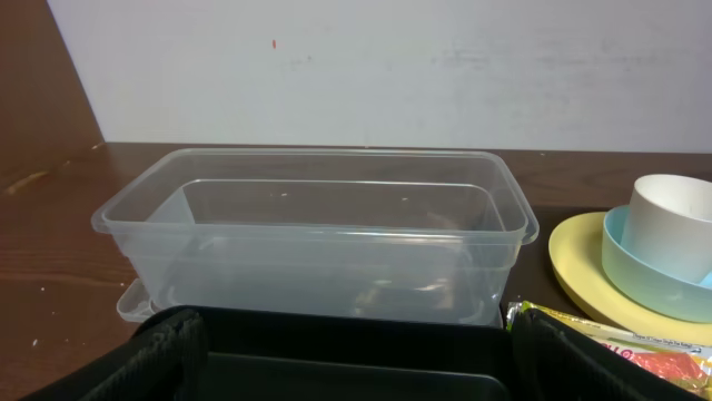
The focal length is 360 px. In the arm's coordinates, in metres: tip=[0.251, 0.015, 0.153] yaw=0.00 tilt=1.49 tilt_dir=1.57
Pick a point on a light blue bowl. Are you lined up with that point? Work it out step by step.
Light blue bowl: at (679, 299)
Going straight down, the gripper lands: below the image
Gap right in the image ≈ 0.243 m
Gap up in the image ≈ 0.129 m
Image right, in the arm's axes = (cos(yaw), sin(yaw)) = (cos(0.00), sin(0.00)) = (1.000, 0.000)
Image up, in the arm's axes = (-sin(yaw), cos(yaw)) = (0.000, 1.000)
Move = gap right · image right + gap up · image up = 0.243 · (1.000, 0.000) + 0.129 · (0.000, 1.000) = (0.243, 0.129) m
New position = tip + move = (0.251, 0.015) + (0.243, 0.129) = (0.494, 0.144) m
Length of the move = √(0.243² + 0.129²) = 0.275 m
Lined up (within 0.02 m)? 0.275 ≥ 0.02, so no
